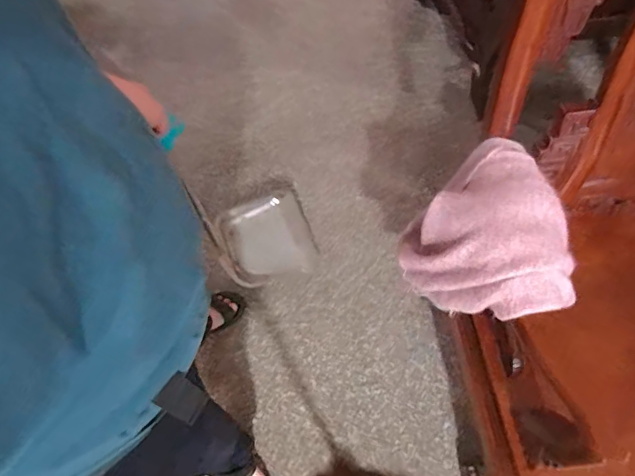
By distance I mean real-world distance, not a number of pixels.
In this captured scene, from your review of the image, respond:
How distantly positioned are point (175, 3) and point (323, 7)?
0.705 m

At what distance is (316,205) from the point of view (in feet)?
5.307

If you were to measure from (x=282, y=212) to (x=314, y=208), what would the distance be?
6.07 inches

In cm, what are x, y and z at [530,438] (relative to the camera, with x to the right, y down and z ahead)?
(38.1, 35.9, 89.0)

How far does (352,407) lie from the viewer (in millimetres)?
1328

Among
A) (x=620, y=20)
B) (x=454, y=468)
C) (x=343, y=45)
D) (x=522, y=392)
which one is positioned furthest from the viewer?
(x=343, y=45)

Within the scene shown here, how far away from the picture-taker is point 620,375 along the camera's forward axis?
0.932m

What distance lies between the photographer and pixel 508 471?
949 millimetres

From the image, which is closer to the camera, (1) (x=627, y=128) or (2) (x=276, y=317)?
(1) (x=627, y=128)

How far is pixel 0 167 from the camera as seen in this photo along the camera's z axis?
0.226 meters

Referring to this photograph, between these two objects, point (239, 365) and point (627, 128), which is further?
point (239, 365)

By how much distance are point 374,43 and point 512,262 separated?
4.707 ft

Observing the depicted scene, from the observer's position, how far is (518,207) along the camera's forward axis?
30.62 inches

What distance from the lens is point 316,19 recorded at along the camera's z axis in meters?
2.014

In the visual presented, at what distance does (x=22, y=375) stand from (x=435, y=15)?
2.075 meters

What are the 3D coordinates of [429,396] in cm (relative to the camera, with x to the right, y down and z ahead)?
(30.0, 42.7, 133.8)

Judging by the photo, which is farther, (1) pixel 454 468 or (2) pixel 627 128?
(1) pixel 454 468

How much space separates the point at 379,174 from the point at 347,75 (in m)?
0.468

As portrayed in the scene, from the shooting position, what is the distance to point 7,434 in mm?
217

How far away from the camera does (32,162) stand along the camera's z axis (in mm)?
244

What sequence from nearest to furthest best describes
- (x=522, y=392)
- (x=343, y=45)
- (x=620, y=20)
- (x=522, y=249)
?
(x=522, y=249) → (x=522, y=392) → (x=620, y=20) → (x=343, y=45)

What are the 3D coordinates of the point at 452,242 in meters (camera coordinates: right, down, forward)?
(0.226, 0.008, 0.830)

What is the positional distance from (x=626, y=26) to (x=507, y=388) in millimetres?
1326
